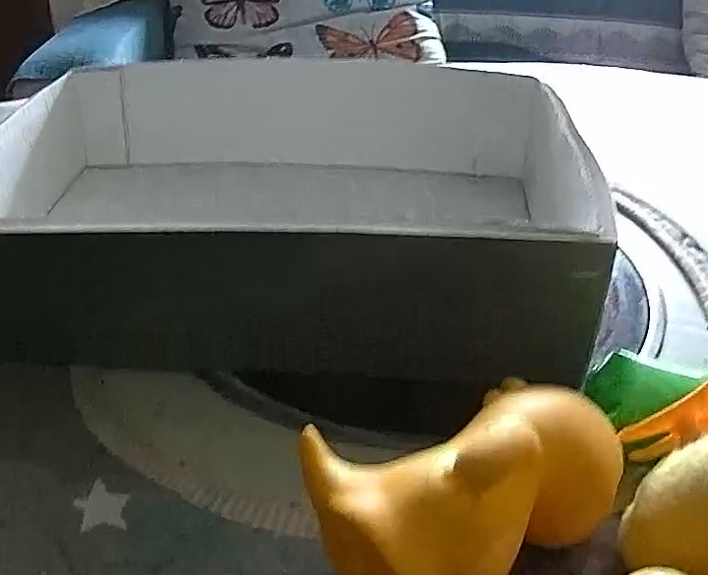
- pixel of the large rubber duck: x=451, y=491
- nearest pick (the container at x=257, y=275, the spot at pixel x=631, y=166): the container at x=257, y=275
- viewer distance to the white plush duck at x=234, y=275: not in the image
